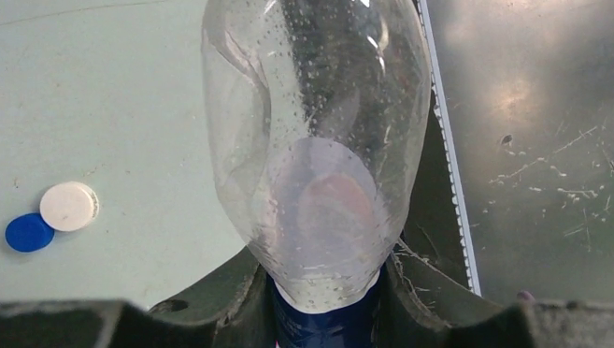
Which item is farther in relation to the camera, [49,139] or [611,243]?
[611,243]

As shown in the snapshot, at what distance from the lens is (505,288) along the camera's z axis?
39.8 centimetres

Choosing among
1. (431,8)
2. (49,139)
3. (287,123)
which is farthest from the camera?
(431,8)

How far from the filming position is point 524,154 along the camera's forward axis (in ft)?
1.289

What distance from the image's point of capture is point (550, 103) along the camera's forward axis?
15.55 inches

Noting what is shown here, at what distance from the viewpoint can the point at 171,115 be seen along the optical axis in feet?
1.153

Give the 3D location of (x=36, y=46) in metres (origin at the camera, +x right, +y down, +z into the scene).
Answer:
(-0.215, -0.102, 0.335)

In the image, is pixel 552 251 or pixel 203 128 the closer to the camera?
pixel 203 128

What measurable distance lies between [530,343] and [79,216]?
14.43 inches

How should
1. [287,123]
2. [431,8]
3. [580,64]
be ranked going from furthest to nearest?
[580,64] > [431,8] > [287,123]

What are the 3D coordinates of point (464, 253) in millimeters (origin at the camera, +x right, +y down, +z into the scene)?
(158, 80, 391)

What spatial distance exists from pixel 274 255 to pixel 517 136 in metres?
0.384

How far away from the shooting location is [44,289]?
345 millimetres

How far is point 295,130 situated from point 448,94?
0.345 m

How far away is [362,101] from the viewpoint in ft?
0.229

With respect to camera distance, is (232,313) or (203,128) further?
(203,128)

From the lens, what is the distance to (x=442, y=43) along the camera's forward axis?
1.235 ft

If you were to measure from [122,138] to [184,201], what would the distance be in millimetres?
72

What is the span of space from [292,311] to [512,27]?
0.403m

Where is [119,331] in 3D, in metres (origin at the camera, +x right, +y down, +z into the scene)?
(-0.019, 0.016, 0.042)

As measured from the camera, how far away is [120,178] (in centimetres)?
34.8

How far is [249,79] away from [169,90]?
303 mm

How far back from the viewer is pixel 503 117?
388 mm
